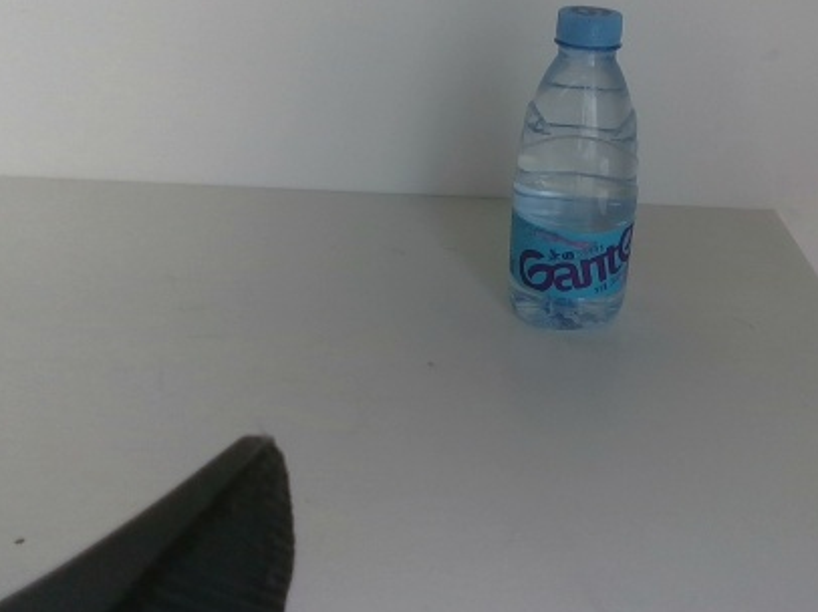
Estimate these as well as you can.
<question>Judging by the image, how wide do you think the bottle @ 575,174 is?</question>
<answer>6.2cm</answer>
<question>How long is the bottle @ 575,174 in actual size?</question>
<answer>17.0cm</answer>
